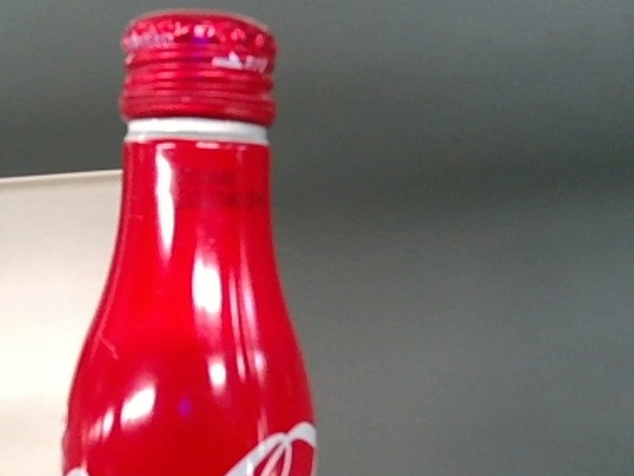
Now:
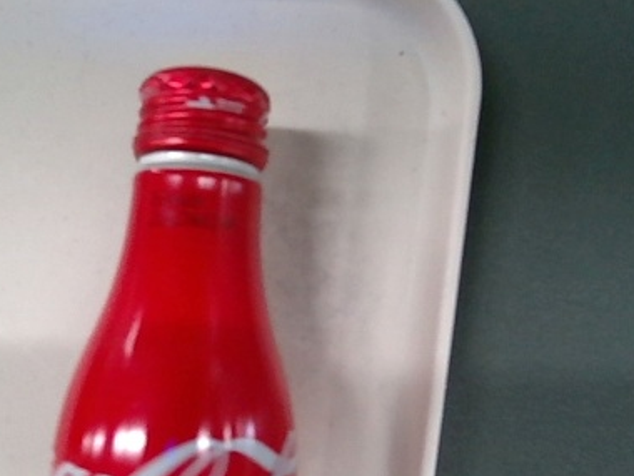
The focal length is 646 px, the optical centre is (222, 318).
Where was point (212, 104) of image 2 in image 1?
moved
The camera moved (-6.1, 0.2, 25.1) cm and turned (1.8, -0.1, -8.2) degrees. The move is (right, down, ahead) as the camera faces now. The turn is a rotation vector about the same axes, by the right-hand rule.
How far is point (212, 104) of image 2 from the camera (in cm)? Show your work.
Same point in image 1: it moved, so can't triangulate
Estimated depth ≈ 13.9 cm
